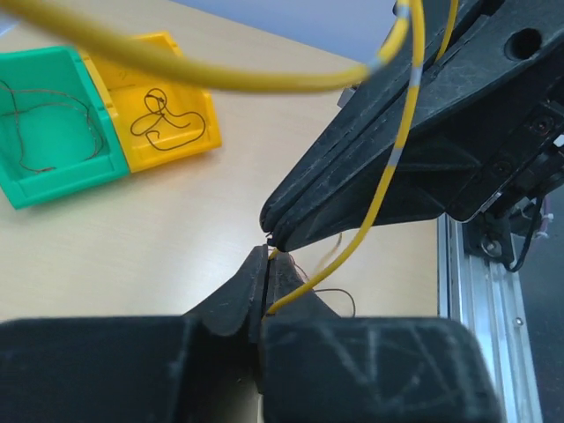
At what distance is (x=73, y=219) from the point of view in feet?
1.273

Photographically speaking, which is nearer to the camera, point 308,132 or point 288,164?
point 288,164

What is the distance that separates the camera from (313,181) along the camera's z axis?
0.094 meters

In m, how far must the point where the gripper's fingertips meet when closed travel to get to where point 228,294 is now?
0.059

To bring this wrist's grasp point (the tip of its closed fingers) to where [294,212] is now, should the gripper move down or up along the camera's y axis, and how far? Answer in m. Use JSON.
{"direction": "up", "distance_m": 0.017}

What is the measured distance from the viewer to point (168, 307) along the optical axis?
35.9cm

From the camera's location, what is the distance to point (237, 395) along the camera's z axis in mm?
63

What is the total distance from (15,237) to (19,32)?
0.370 metres

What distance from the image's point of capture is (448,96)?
0.298ft

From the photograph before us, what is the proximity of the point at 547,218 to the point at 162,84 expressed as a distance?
2.018 feet

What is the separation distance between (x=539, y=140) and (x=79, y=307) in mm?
387

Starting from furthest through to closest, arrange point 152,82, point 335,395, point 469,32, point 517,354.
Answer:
point 152,82
point 517,354
point 469,32
point 335,395

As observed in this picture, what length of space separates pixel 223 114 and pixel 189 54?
0.149 m

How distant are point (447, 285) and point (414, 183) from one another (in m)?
0.357

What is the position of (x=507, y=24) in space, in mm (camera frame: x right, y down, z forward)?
(58, -50, 89)

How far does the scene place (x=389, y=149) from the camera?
3.66 inches

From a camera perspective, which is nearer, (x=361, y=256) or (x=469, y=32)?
(x=469, y=32)

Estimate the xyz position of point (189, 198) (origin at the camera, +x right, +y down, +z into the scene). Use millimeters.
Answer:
(-120, -22, 432)

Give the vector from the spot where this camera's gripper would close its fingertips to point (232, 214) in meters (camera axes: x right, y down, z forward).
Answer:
(-0.060, -0.019, 0.284)

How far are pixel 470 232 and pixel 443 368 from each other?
0.502 meters

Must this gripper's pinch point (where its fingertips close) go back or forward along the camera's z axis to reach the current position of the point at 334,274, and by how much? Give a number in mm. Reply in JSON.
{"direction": "forward", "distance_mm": 267}

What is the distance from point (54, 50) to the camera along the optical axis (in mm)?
416

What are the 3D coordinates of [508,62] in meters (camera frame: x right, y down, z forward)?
(0.057, -0.040, 0.088)

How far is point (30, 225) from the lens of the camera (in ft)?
1.230

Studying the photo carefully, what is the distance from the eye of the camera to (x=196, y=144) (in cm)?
43.6

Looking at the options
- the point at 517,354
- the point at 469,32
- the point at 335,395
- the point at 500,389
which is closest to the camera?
the point at 335,395

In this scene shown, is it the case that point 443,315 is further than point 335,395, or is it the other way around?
point 443,315
